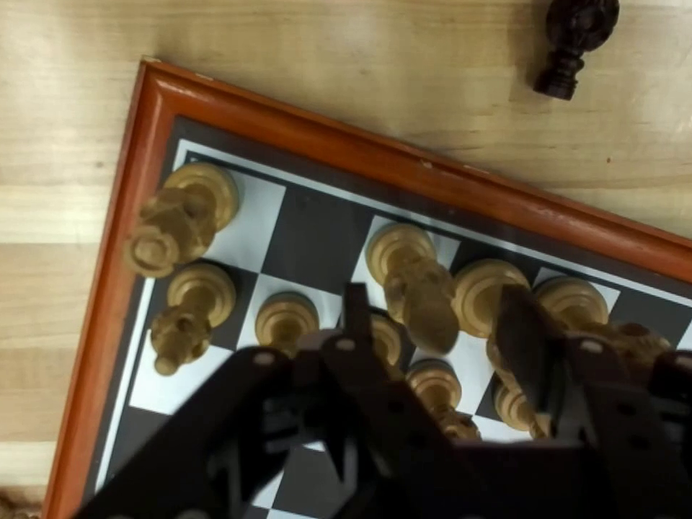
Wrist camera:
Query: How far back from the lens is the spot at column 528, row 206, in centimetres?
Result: 23.4
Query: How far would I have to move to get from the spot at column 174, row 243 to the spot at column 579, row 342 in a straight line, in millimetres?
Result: 110
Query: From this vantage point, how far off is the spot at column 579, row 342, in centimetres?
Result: 12.9
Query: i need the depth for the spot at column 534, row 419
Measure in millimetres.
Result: 238
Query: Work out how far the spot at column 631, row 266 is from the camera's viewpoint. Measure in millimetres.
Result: 240
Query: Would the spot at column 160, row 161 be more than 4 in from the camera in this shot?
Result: Yes.
